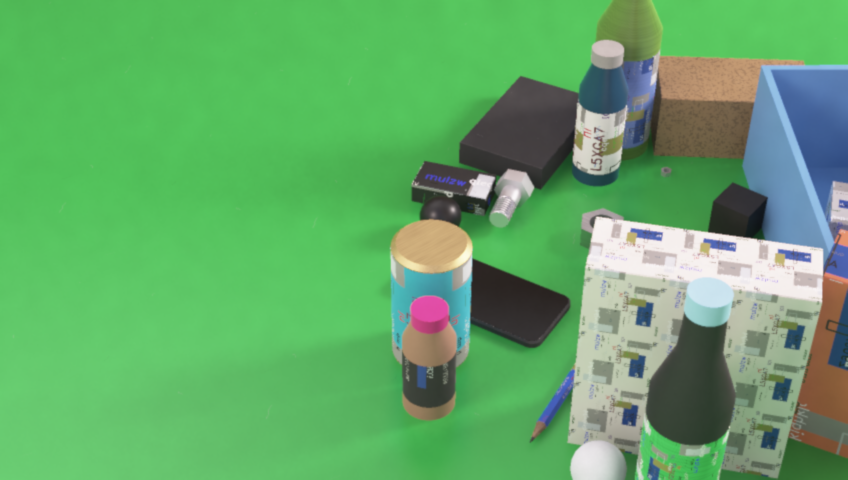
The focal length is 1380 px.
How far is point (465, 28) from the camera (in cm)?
159.9
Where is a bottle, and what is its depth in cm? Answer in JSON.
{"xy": [429, 360], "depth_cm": 108.3}
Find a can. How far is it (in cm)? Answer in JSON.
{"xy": [431, 273], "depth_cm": 108.9}
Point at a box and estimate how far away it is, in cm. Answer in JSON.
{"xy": [455, 186], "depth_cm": 133.1}
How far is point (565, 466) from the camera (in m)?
1.090
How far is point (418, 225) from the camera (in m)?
1.128
